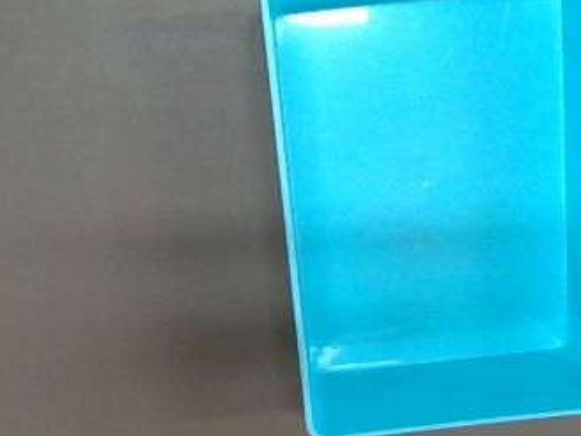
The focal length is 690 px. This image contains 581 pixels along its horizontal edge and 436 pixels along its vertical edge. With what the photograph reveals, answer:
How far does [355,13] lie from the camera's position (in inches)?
21.04

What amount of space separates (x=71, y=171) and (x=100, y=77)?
7.8 centimetres

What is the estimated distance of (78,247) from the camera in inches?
21.71

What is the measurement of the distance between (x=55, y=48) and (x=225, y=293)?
0.23 meters

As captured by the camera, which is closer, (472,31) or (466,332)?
(472,31)

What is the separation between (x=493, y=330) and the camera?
58.1 centimetres

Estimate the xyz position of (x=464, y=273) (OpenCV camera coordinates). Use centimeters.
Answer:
(14.2, 4.7, 57.2)

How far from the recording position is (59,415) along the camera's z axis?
57.3 centimetres

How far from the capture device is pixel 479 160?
55.8 centimetres

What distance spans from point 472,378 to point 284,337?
154 millimetres

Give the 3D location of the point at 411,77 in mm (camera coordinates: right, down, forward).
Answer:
(93, -109, 545)

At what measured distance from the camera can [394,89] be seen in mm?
546

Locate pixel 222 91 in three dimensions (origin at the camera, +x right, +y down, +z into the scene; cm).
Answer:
(-5.4, -9.8, 53.9)

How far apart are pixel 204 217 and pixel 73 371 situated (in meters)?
0.17

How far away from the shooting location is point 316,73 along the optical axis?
540 mm

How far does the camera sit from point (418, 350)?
58.1 centimetres

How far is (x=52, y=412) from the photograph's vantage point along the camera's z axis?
57.2 cm

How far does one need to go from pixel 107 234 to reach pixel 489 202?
310 mm

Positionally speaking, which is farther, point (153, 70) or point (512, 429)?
point (512, 429)

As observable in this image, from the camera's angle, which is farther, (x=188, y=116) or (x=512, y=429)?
(x=512, y=429)

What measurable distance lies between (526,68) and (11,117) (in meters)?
0.41
